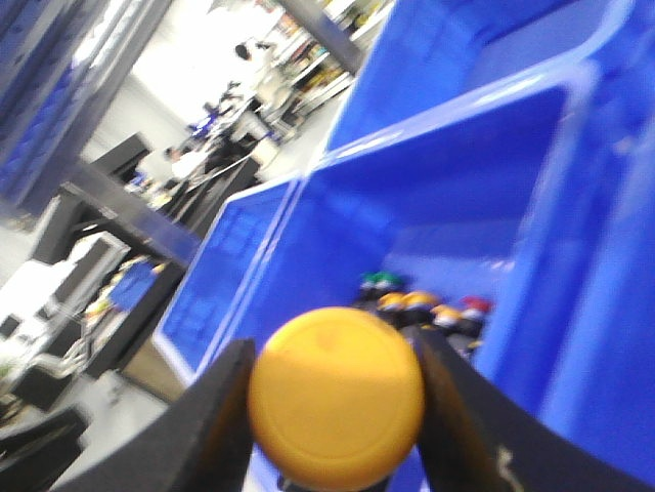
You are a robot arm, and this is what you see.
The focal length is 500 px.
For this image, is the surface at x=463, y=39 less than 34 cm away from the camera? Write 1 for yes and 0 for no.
0
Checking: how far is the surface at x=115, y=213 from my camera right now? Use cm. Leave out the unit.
105.4
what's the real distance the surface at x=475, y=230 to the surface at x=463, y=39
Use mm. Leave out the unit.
378
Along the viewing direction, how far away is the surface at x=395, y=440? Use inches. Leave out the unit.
4.0
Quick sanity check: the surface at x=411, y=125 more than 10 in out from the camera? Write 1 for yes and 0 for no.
1
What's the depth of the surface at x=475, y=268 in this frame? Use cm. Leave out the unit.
51.6
